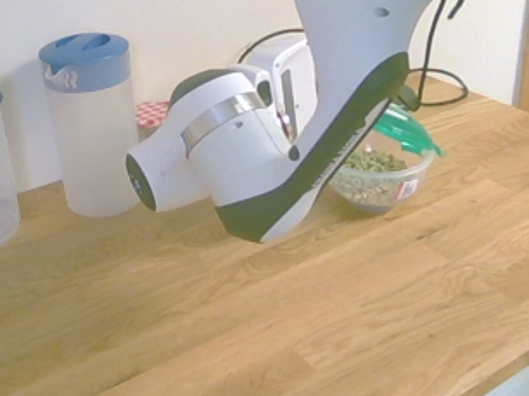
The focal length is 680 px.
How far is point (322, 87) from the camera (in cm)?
55.1
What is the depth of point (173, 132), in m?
0.69
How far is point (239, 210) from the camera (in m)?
0.64
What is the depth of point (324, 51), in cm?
53.3
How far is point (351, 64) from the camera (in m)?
0.53
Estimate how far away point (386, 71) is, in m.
0.53
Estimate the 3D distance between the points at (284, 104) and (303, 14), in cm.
29.3
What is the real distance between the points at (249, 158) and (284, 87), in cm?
19.3
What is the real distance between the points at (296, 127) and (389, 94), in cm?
29.6
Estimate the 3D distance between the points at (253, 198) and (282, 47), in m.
0.24
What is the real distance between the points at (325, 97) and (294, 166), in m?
0.08
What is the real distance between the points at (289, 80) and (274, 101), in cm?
3.9
